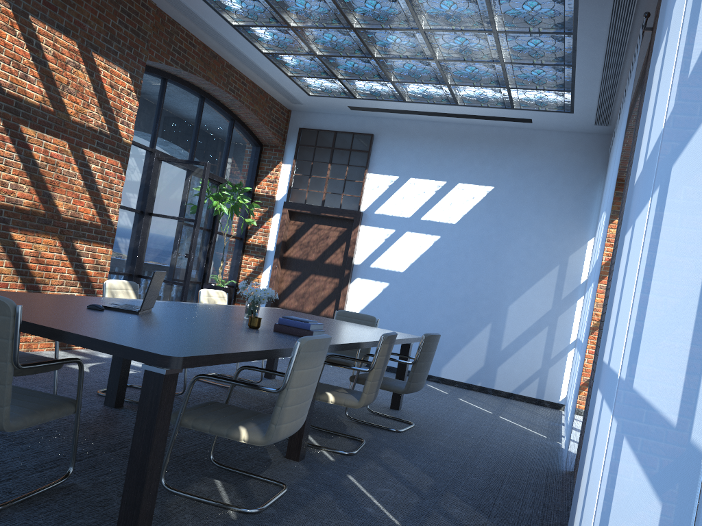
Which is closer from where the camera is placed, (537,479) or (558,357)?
(537,479)

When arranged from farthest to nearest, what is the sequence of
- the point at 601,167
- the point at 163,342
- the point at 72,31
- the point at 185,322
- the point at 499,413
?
1. the point at 601,167
2. the point at 499,413
3. the point at 72,31
4. the point at 185,322
5. the point at 163,342

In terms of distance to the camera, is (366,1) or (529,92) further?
(529,92)

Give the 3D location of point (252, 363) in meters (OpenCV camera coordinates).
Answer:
(-1.29, 1.00, 7.94)

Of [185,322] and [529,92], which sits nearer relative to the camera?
[185,322]

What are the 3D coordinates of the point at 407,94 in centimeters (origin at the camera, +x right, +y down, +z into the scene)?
(80, -271, 855)

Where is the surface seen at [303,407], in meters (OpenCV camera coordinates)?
(-0.26, 0.65, 3.26)

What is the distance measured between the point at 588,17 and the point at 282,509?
16.4ft

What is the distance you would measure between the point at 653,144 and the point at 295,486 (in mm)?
2577

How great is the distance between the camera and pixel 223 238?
9.92 m

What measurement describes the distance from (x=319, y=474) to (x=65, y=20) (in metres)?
4.94

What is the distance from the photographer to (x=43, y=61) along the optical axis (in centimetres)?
568

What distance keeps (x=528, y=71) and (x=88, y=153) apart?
4.96 meters

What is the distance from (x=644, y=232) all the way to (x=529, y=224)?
7.12 m

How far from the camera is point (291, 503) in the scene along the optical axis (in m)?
3.28

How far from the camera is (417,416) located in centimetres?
631

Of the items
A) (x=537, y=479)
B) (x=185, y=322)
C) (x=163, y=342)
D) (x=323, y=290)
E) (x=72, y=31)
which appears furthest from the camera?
(x=323, y=290)

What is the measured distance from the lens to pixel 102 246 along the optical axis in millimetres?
6781

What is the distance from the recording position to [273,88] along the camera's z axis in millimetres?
9324

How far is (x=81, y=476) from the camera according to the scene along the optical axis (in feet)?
10.3

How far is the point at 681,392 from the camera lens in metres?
1.01

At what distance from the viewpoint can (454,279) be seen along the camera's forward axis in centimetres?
929

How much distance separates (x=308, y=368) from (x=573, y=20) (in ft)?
14.6
